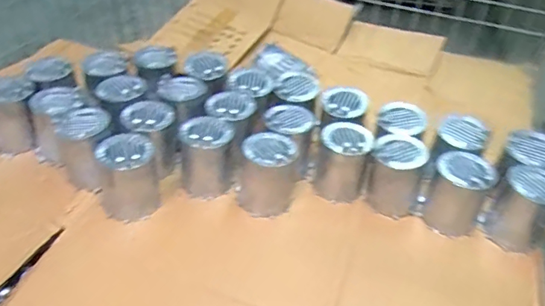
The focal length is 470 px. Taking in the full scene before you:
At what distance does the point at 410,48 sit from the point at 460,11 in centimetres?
14.2

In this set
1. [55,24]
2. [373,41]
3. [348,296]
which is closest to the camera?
[348,296]

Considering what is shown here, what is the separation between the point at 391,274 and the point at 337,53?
597 millimetres

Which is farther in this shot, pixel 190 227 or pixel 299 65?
pixel 299 65

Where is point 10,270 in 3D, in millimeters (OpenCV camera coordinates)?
(-380, 170, 682)

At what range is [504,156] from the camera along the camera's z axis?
2.580ft

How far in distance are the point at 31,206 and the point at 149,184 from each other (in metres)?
0.208

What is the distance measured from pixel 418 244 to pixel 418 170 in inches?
4.90

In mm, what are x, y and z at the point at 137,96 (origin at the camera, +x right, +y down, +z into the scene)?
(-239, -100, 836)

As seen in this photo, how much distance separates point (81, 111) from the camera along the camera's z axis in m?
0.800

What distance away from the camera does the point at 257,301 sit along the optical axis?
0.668m

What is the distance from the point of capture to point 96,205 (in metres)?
0.785

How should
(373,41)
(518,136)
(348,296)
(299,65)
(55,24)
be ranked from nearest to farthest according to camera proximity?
1. (348,296)
2. (518,136)
3. (299,65)
4. (373,41)
5. (55,24)

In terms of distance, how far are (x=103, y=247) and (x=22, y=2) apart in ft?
2.543

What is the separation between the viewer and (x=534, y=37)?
106.4 centimetres

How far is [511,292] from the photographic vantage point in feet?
2.298

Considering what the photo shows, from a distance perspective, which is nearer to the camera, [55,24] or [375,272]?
[375,272]

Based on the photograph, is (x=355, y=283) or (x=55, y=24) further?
(x=55, y=24)

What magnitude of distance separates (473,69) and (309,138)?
0.501 metres

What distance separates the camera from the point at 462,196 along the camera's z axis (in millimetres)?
728

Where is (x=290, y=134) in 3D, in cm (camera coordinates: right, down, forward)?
(2.9, -3.1, 77.7)

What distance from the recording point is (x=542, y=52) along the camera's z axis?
1082 millimetres

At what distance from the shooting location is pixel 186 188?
2.665ft
